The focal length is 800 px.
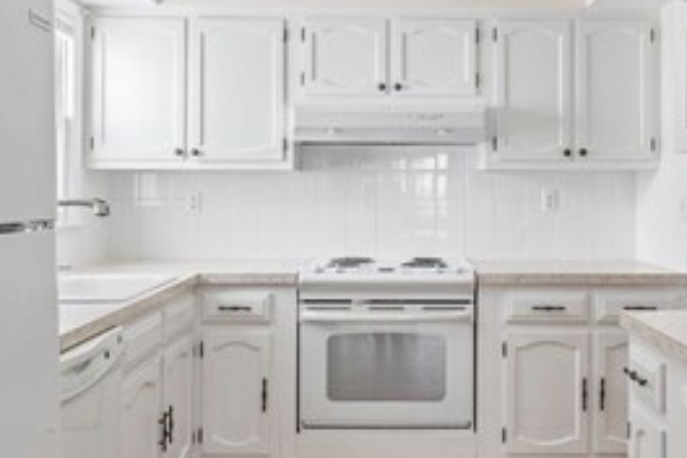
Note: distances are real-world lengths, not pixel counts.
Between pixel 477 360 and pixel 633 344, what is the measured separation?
4.42ft

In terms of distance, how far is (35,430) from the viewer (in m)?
1.31

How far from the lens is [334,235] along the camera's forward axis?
408 cm

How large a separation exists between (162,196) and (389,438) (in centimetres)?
165

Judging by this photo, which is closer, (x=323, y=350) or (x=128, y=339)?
(x=128, y=339)

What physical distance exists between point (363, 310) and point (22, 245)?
2.28 metres

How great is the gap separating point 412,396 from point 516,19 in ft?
5.86

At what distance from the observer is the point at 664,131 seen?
3645 millimetres

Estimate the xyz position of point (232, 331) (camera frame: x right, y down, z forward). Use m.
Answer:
(-0.46, 0.43, 3.48)

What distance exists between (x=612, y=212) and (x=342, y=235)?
54.5 inches

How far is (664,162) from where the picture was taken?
3.62m

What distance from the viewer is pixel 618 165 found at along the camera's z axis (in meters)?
3.70

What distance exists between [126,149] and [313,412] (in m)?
1.50

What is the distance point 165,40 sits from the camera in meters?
3.76

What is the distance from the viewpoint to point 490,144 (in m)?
3.73

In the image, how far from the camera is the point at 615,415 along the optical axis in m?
3.41

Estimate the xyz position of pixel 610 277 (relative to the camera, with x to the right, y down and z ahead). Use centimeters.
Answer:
(114, 20, 338)

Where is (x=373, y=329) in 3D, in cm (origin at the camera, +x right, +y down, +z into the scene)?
(14, 42, 344)

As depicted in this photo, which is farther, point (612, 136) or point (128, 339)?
point (612, 136)

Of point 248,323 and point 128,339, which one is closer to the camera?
point 128,339

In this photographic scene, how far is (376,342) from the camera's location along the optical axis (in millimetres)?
3458
